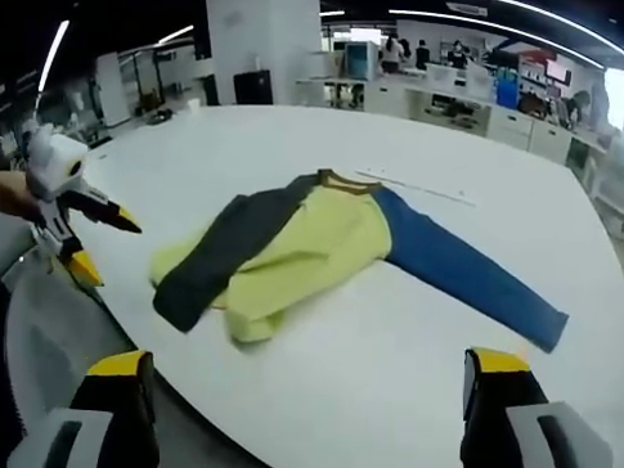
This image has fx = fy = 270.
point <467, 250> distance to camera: 398 mm
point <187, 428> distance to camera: 218 mm
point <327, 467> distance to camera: 181 mm
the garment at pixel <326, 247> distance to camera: 417 mm
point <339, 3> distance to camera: 4327 mm
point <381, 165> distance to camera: 667 mm
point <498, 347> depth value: 258 mm
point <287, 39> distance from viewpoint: 2484 mm
